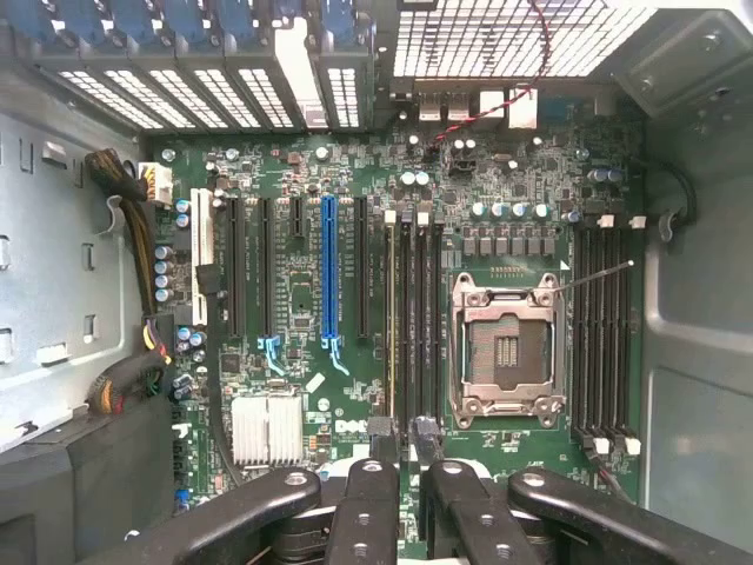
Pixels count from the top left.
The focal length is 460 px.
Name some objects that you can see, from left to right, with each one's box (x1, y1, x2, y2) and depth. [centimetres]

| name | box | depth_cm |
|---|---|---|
| green computer motherboard | [153, 100, 642, 506] | 31.0 |
| white PCI slot | [191, 188, 214, 325] | 29.5 |
| black cable bundle | [196, 264, 244, 486] | 28.9 |
| black PCIe slot | [226, 198, 246, 337] | 30.0 |
| black PCIe slot | [259, 198, 274, 337] | 29.9 |
| black RAM slot | [289, 197, 305, 238] | 30.1 |
| blue PCIe slot | [321, 195, 349, 375] | 30.2 |
| black PCIe slot | [355, 197, 369, 338] | 30.3 |
| black PCIe slot | [398, 214, 412, 444] | 30.9 |
| black PCIe slot | [413, 226, 427, 416] | 30.8 |
| black PCIe slot | [429, 219, 444, 423] | 31.0 |
| black PCIe slot | [571, 230, 587, 441] | 31.2 |
| black RAM slot | [589, 230, 606, 437] | 30.8 |
| black cable bundle | [634, 159, 698, 230] | 27.0 |

